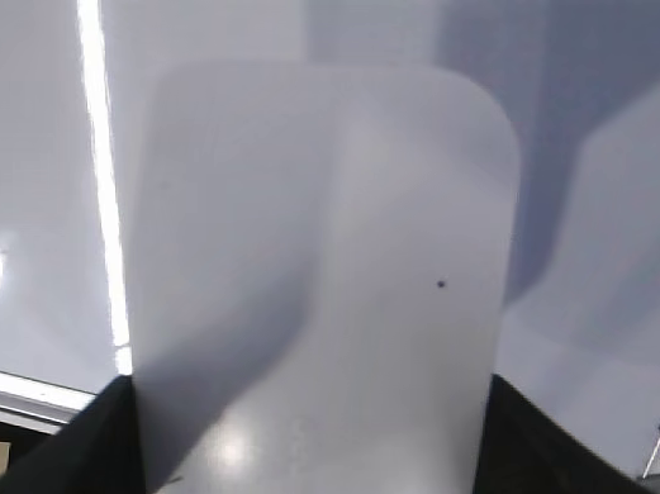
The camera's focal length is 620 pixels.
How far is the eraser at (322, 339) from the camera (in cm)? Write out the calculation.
True span ≈ 6.2 cm
Edge pixels: (131, 330), (494, 348)
Span in pixels = √((494 - 131)² + (348 - 330)²) = 363 px
Depth = focal length × true span / span in pixels = 620 × 6.2 / 363 = 10.6 cm
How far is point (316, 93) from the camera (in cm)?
9.5
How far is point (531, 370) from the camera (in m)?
0.196
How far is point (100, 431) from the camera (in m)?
0.094
